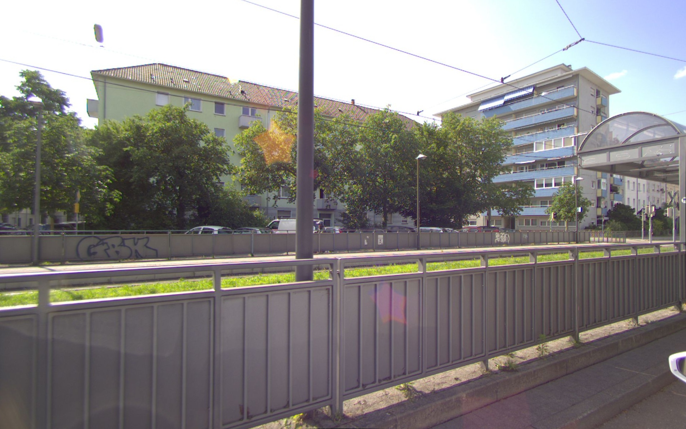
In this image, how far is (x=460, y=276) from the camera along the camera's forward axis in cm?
951

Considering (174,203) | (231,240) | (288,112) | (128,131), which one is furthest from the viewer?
(174,203)

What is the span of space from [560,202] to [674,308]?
39.9m

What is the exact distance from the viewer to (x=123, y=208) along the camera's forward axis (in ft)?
73.5

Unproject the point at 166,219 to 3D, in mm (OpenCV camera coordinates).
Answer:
(-11772, 171, 23085)

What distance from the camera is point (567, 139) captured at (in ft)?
165

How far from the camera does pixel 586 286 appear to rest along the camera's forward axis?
3.85 metres

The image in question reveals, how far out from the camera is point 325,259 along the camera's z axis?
12.3 metres

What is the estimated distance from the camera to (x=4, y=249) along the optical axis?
984 cm

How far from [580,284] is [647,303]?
5.85ft

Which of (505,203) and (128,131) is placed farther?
(505,203)

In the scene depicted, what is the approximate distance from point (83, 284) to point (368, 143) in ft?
83.2

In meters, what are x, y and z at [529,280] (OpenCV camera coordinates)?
(1.70, 0.57, 3.26)

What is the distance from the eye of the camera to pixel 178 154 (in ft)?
73.3

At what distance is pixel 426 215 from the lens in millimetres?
35086

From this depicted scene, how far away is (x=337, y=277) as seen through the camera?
9339 mm

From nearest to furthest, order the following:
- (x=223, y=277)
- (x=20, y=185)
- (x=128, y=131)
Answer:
(x=223, y=277) < (x=20, y=185) < (x=128, y=131)

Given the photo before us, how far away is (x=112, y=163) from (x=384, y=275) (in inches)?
817

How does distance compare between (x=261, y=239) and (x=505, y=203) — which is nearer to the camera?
(x=261, y=239)

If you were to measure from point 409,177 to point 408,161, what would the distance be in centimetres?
226

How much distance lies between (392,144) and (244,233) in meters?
20.8

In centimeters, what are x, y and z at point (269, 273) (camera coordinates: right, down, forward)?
(-213, 153, 992)

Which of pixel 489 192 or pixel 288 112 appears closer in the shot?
pixel 288 112
